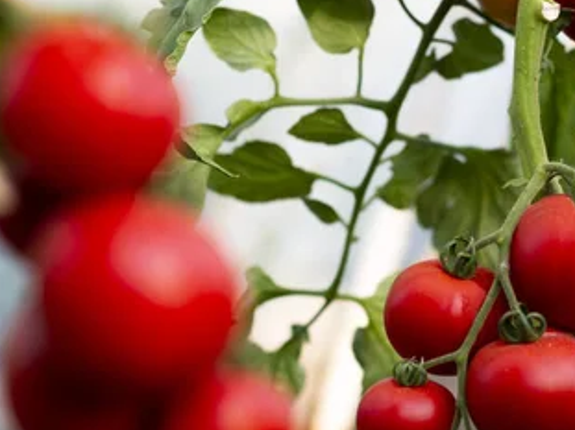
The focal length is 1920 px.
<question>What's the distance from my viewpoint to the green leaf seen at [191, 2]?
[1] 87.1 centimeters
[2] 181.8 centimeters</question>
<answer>[1] 87.1 centimeters</answer>
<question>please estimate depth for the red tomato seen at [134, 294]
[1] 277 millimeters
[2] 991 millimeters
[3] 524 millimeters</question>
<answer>[3] 524 millimeters</answer>
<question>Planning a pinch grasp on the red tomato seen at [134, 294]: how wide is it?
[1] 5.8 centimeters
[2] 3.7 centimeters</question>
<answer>[1] 5.8 centimeters</answer>
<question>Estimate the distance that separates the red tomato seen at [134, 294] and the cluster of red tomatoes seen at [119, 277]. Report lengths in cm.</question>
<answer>0.6 centimeters</answer>
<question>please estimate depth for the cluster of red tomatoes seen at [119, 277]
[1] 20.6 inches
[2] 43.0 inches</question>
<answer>[1] 20.6 inches</answer>
